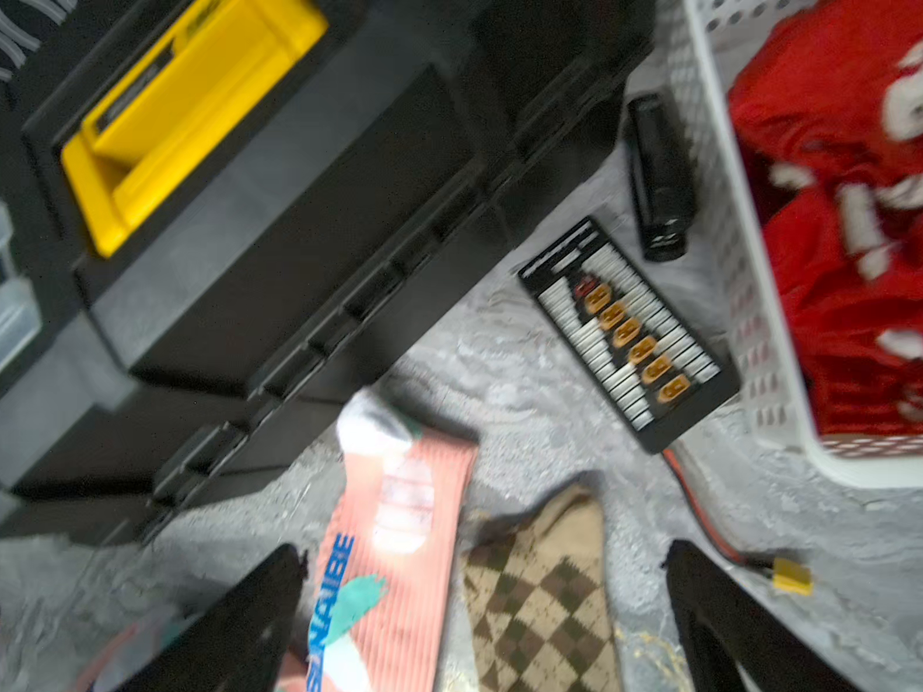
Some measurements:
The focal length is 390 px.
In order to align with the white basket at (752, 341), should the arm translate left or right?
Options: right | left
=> right
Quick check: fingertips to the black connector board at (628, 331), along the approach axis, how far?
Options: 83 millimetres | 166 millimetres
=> 166 millimetres
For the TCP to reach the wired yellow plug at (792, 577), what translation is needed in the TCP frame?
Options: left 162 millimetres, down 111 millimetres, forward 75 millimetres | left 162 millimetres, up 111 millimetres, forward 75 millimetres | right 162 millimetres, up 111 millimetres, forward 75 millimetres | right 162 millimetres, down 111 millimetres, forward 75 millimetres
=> right 162 millimetres, down 111 millimetres, forward 75 millimetres
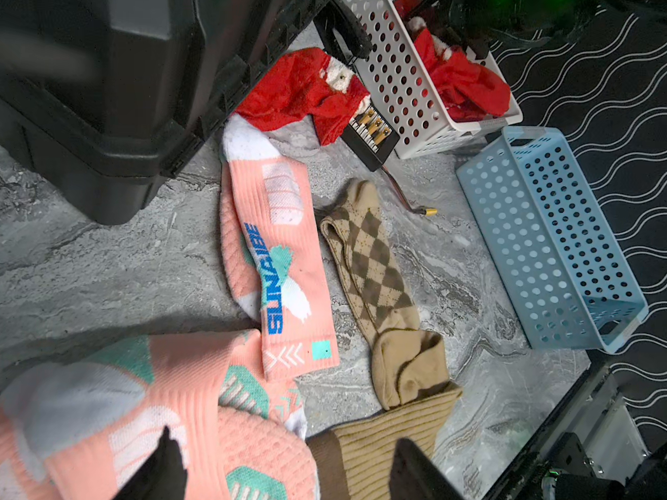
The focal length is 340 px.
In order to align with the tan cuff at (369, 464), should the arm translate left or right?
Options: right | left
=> right
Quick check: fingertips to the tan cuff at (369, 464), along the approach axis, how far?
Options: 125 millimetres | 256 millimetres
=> 125 millimetres
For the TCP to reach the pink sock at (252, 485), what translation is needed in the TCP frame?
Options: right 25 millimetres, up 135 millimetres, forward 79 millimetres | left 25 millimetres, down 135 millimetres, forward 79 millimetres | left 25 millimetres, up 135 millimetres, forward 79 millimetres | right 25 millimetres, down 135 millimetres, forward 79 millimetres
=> left 25 millimetres, down 135 millimetres, forward 79 millimetres
